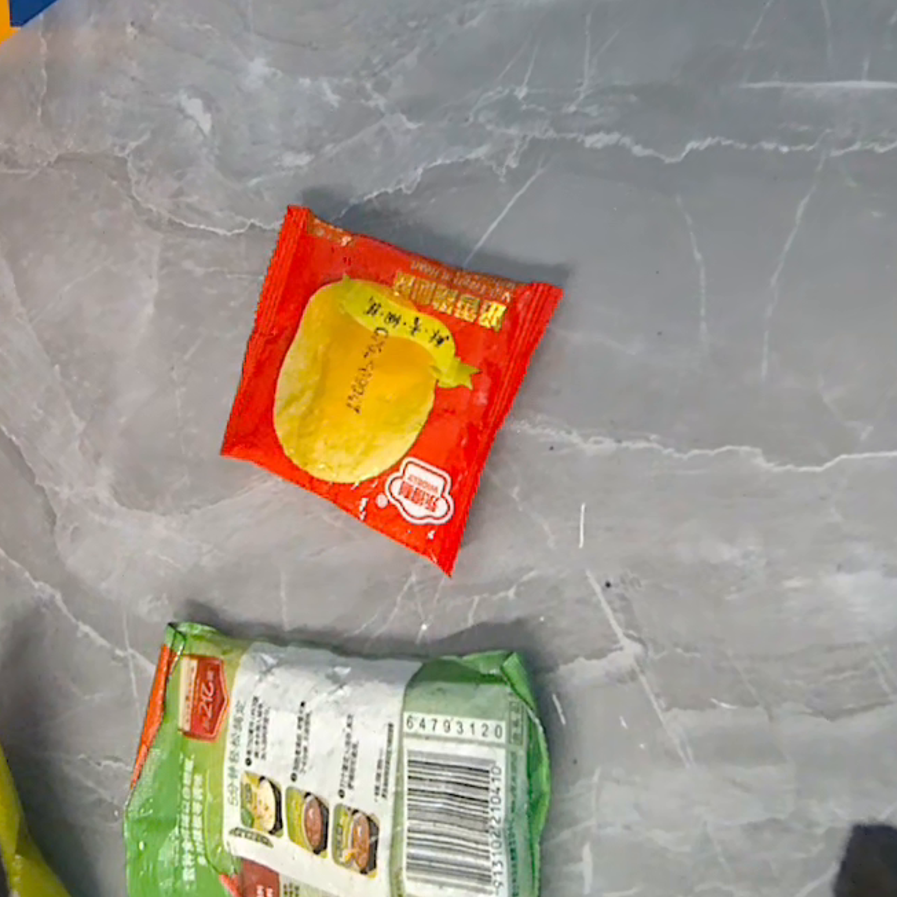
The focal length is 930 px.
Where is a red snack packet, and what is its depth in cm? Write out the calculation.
Location: (390, 346)
Edge pixels: (327, 498), (422, 259)
Apparent size = sqrt((422 - 327)^2 + (498 - 259)^2) = 257 px
True size: about 7.6 cm
Distance = focal length * true size / apparent size = 930 * 7.6 / 257 = 27.5 cm
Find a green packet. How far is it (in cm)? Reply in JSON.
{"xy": [344, 787], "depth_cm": 26.7}
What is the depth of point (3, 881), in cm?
9.7
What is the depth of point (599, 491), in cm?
26.4
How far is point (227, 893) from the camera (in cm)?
28.9
